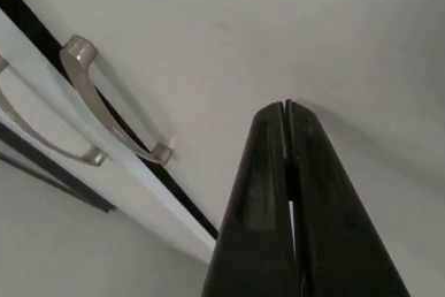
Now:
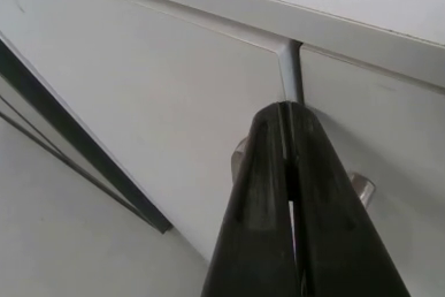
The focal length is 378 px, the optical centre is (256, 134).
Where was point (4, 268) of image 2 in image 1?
out of view
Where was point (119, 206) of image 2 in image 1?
[60, 194]
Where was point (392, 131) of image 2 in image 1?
out of view
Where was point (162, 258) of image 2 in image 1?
[108, 236]
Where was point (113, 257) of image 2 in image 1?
[59, 243]
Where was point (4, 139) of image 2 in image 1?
out of view
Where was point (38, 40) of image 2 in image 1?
out of view
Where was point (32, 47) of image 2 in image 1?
out of view
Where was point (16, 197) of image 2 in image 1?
out of view
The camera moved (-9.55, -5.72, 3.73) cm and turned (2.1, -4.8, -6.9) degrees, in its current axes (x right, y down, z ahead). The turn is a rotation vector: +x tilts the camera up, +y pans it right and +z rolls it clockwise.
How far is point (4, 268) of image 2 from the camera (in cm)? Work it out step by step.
Same point in image 1: out of view, so can't triangulate
Estimated depth ≈ 105.4 cm
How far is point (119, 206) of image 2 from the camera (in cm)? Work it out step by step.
Same point in image 1: (60, 194)
Lens distortion: small
With the camera's turn undone = (60, 194) rotated by (-2.1, 4.8, 6.9) degrees = (91, 184)
Parallax in x = 91 - 119 = -28 px
Pixels from centre = 91 - 256 = -165 px
Depth = (focal length * move right - pixels from centre * move ahead) / parallax = (378 * (-9.55) - (-165) * 3.73) / (-28) = (-3609.9 - (-615.45)) / (-28) = -2994.45 / (-28) = 106.9 cm
